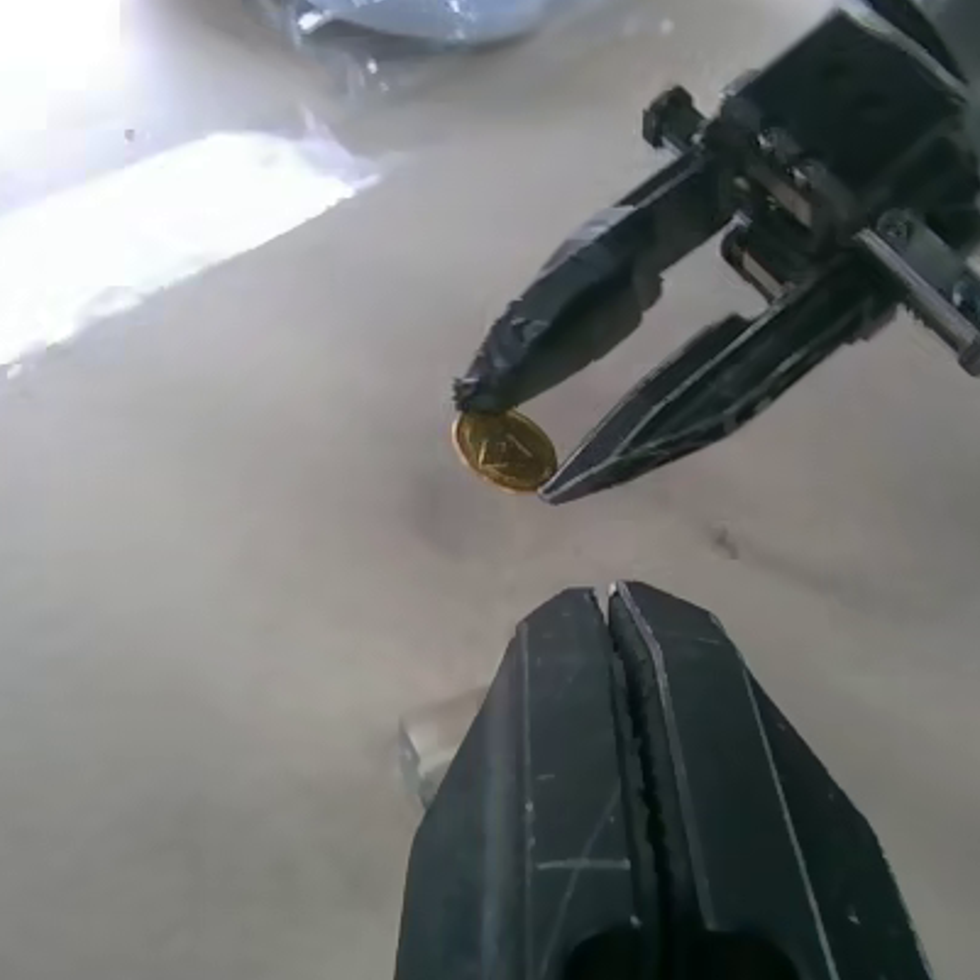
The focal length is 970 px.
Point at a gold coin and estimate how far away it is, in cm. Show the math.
Location: (507, 450)
Edges: (462, 413), (546, 480)
Size in pixels = √((546 - 462)² + (480 - 413)²) = 107 px
Real size ≈ 2.2 cm
Depth = focal length · real size / size in pixels = 970 · 2.2 / 107 = 19.9 cm
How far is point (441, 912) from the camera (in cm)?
6.0
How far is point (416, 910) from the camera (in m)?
0.062
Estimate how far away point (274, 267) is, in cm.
27.1
